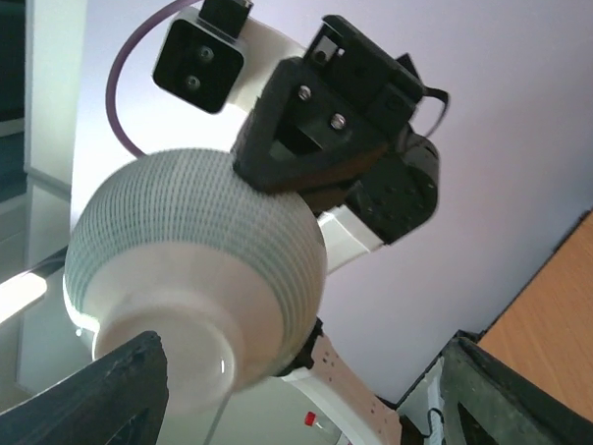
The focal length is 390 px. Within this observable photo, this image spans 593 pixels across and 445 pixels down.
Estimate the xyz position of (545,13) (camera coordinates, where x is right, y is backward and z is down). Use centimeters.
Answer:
(35.3, -53.2, -29.7)

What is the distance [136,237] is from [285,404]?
1079 millimetres

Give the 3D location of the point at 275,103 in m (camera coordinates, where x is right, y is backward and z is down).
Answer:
(-0.009, -0.168, -0.052)

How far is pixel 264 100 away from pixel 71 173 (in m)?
1.006

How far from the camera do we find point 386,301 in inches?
32.18

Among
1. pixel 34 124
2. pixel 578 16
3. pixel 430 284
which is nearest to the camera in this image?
pixel 578 16

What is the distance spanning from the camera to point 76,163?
33.36 inches

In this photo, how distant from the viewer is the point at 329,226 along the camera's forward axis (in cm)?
33.2

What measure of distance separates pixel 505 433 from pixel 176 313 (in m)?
0.092

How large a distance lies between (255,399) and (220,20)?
110.1 centimetres

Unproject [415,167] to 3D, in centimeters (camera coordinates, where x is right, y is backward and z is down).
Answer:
(8.8, -28.1, -4.0)

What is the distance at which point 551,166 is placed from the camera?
2.019 feet

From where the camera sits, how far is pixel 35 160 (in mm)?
1009

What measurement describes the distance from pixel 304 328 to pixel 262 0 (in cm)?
62.4

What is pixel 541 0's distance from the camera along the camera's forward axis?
1.726ft

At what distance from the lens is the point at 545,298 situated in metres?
0.561

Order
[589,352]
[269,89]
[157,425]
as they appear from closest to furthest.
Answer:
1. [157,425]
2. [269,89]
3. [589,352]

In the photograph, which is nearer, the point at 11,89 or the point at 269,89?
the point at 269,89

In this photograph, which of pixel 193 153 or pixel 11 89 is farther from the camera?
pixel 11 89

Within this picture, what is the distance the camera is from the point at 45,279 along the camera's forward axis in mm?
846

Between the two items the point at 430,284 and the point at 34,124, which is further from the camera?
the point at 34,124

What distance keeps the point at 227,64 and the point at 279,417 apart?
1.117m

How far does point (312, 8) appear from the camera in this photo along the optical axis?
61.0 cm
